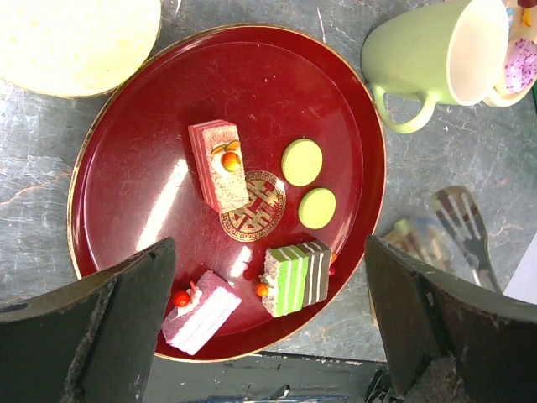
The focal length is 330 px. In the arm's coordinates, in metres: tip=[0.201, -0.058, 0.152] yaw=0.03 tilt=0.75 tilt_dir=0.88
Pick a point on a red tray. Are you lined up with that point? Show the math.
Red tray: at (271, 80)
Spot straight below the gripper: (177, 178)
Gap right in the picture ≈ 0.086 m
Gap up in the picture ≈ 0.074 m
Picture right, in the arm's axes = (cos(yaw), sin(yaw)) = (cos(0.03), sin(0.03)) = (1.000, 0.030)
Picture up, in the arm's axes = (-sin(yaw), cos(yaw)) = (-0.030, 1.000)
Move = gap right × picture right + gap up × picture up = 0.086 × (1.000, 0.030) + 0.074 × (-0.030, 1.000) = (0.084, 0.077) m
New position = tip + move = (0.201, -0.058) + (0.084, 0.077) = (0.285, 0.019) m
Distance to move = √(0.084² + 0.077²) = 0.114 m
Lined up (within 0.02 m)? 0.114 ≥ 0.02, so no
